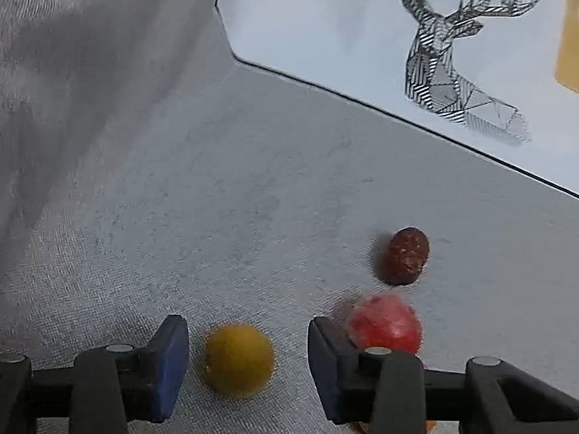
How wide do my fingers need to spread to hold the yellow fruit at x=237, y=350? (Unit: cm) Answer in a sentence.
To fit around the yellow fruit at x=237, y=350, the fingers should spread 2.6 cm.
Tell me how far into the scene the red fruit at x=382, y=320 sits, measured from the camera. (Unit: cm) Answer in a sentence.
The red fruit at x=382, y=320 has a depth from the camera of 20.4 cm.
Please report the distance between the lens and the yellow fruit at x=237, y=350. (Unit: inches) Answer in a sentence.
From the viewpoint of this photo, the yellow fruit at x=237, y=350 is 7.1 in away.
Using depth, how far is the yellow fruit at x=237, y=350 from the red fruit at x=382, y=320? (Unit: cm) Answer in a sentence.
From the yellow fruit at x=237, y=350 to the red fruit at x=382, y=320 it is 6.6 cm.
